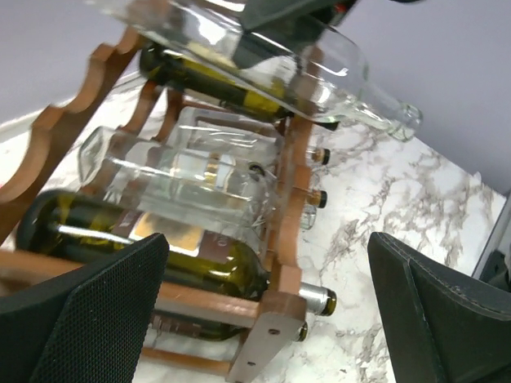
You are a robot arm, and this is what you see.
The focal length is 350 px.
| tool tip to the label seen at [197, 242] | 18.4 cm |
